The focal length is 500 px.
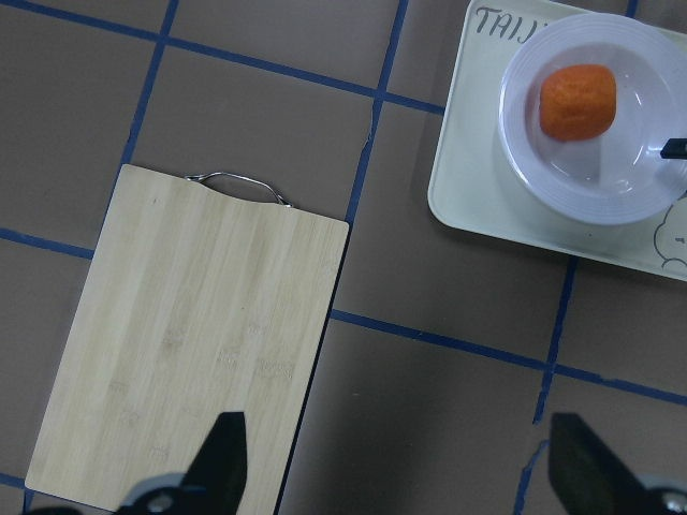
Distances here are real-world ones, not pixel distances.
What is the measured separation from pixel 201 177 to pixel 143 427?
0.259 m

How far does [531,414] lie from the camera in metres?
0.511

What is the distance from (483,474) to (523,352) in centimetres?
13.1

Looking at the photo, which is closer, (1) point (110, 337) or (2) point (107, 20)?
(1) point (110, 337)

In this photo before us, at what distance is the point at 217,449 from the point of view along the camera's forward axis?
0.125 m

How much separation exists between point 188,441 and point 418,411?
232mm

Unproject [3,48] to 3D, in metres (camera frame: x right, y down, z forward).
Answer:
(-0.368, -0.222, 0.526)

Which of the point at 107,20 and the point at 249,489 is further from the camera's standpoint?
the point at 107,20

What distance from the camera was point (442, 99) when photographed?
0.538 m

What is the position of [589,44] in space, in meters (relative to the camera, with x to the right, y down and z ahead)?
(0.257, -0.226, 0.526)

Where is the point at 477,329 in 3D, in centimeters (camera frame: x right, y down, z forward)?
(13.5, 7.7, 51.8)

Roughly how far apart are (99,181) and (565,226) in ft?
1.623

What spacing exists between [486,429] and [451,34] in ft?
1.388

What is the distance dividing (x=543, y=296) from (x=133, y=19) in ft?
1.735

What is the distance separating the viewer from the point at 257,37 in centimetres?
53.5

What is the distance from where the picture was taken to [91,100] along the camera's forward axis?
524 millimetres

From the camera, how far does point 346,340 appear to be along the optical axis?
0.515m

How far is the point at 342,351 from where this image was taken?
51.3 centimetres

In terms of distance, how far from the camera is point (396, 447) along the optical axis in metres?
0.506

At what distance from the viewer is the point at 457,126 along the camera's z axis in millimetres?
535
